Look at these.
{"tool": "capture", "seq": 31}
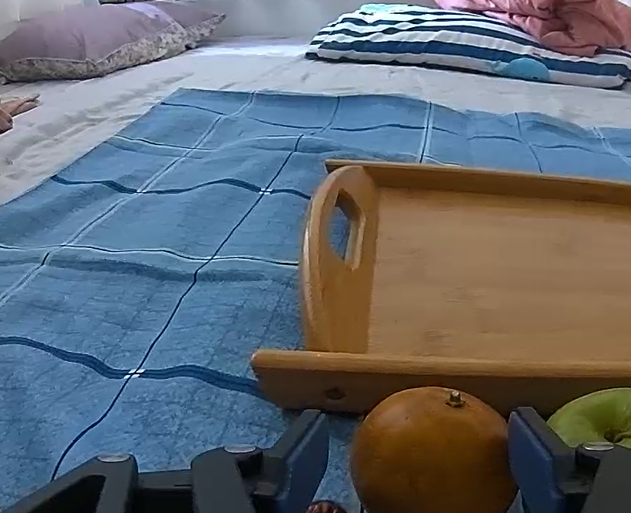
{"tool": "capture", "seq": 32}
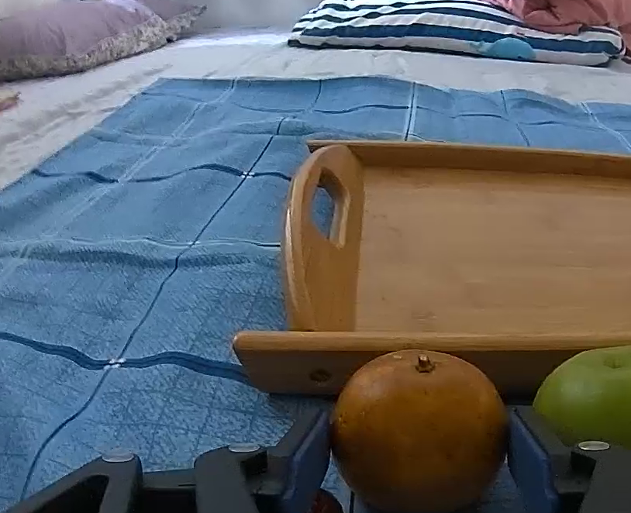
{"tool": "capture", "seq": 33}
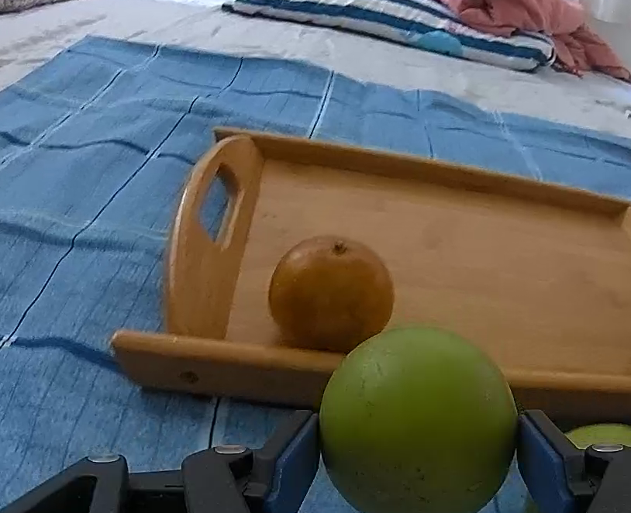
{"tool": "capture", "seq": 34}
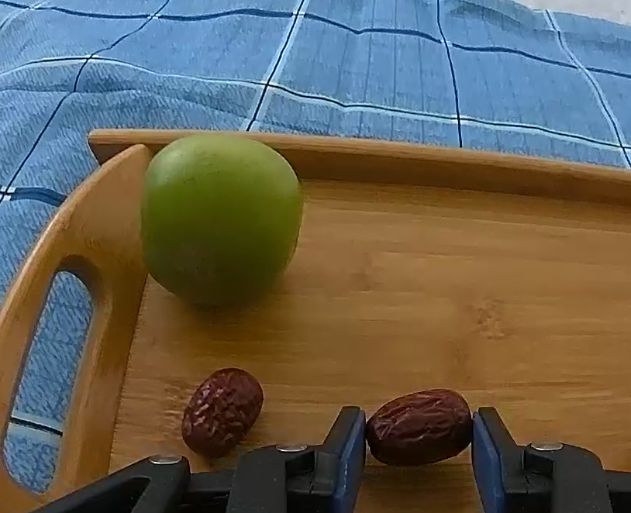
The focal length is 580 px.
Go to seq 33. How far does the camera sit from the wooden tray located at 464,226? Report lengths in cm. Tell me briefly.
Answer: Around 38.8 cm.
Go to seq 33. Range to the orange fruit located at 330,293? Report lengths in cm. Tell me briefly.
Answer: The orange fruit located at 330,293 sits about 23.2 cm away.
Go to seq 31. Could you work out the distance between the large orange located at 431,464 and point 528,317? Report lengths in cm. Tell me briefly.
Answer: About 14.9 cm apart.
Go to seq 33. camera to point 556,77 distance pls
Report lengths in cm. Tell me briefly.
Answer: The camera is 116.8 cm from point 556,77.
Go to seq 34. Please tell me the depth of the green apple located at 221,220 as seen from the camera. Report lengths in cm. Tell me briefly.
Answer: I'd say 17.7 cm.
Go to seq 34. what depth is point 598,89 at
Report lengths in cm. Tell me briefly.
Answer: 36.5 cm from the camera.
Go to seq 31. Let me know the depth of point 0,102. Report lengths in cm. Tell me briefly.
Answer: 97.9 cm, roughly.
